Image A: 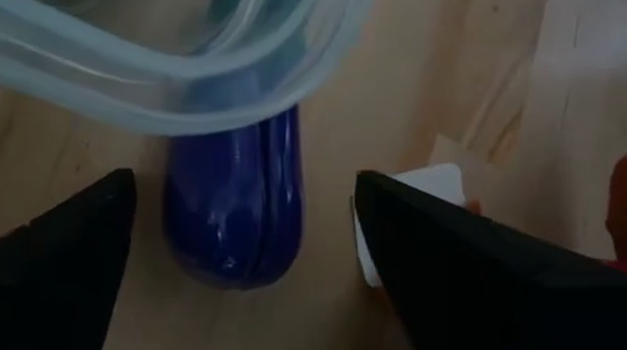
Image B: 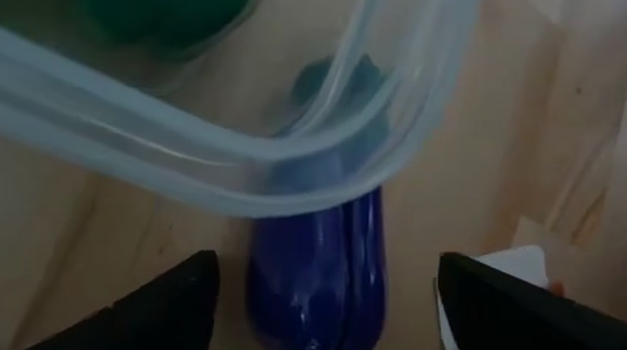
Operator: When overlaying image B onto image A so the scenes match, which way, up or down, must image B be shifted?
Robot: up
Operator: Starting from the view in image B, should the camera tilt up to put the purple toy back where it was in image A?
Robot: no
